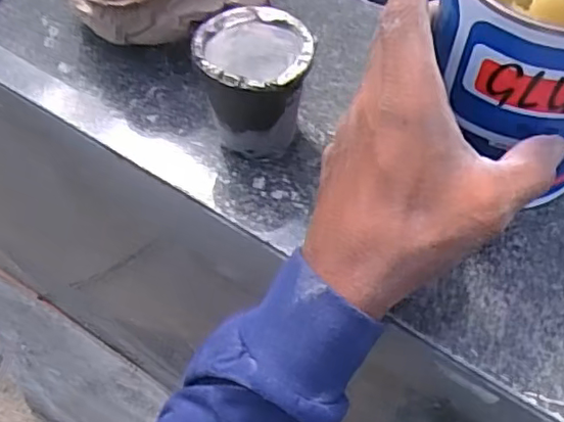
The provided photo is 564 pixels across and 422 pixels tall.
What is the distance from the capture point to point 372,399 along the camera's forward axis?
1356mm

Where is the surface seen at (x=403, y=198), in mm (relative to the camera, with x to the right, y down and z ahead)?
(51, -5, 267)

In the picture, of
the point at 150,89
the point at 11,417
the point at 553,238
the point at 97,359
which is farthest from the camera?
the point at 11,417

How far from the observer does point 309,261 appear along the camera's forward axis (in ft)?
0.92

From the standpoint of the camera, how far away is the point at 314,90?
0.41m

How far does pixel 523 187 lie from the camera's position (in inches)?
10.72

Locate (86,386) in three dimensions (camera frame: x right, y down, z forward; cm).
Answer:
(-37.2, 33.3, 113.4)

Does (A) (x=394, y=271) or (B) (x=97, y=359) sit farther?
(B) (x=97, y=359)

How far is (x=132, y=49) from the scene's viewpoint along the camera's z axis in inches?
16.83

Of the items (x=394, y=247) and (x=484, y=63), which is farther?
(x=484, y=63)

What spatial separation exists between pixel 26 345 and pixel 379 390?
2.473 ft

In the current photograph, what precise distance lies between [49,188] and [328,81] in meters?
1.19

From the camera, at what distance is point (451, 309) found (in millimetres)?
322

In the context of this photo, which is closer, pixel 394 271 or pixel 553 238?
pixel 394 271

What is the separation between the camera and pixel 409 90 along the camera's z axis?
0.892ft

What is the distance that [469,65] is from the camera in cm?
29.7

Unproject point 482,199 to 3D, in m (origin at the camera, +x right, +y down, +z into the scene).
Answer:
(0.084, -0.004, 0.266)

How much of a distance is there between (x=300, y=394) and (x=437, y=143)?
12.3 centimetres

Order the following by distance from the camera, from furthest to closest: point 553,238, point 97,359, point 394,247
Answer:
point 97,359
point 553,238
point 394,247

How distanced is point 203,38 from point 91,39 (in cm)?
14.1

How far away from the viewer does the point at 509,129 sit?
30.8 centimetres

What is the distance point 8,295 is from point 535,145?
3.211ft

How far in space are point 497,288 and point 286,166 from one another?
5.45 inches
